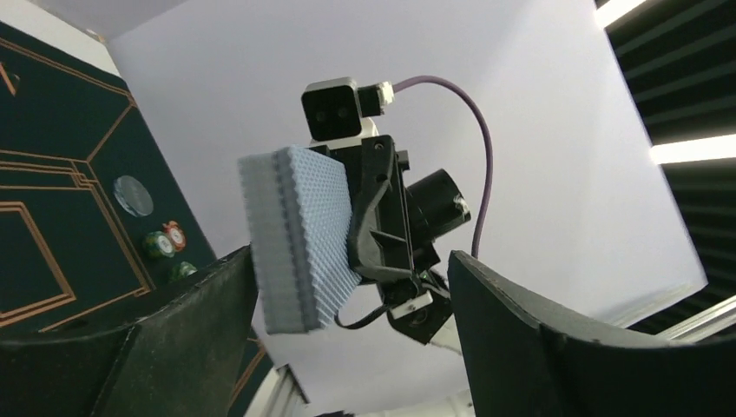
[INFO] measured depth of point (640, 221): 30.4 in
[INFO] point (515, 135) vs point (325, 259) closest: point (325, 259)
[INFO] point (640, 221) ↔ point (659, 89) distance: 76.0 in
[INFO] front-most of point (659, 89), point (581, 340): point (581, 340)
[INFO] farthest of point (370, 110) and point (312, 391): point (312, 391)
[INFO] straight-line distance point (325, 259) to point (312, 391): 28.1 in
